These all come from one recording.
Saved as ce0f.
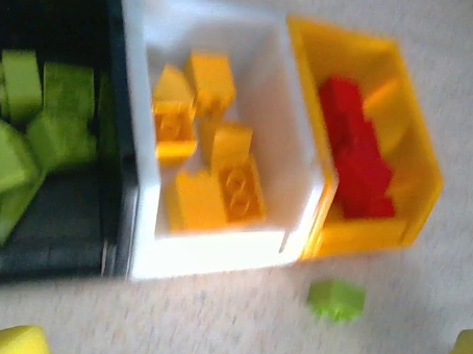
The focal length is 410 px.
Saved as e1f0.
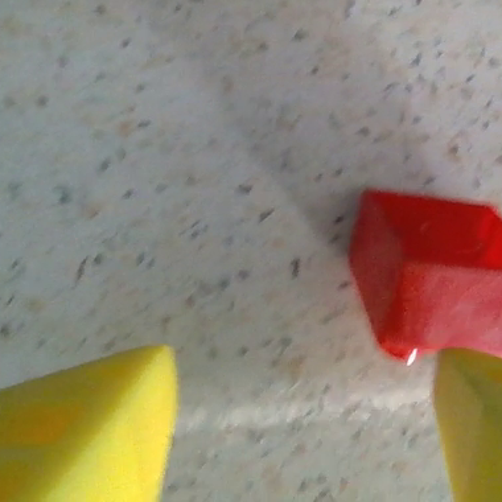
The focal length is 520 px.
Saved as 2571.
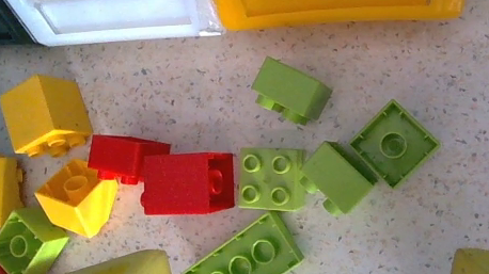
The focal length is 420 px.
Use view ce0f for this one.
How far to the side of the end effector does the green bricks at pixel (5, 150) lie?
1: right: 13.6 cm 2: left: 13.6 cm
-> 2
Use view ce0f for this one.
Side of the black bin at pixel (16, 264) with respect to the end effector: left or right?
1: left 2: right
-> 1
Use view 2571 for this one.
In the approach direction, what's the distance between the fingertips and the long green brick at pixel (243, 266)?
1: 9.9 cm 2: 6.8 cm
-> 1
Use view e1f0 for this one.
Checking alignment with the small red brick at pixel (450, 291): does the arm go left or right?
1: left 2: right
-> 2
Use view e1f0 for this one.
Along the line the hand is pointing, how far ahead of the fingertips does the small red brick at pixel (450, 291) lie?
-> 0.7 cm
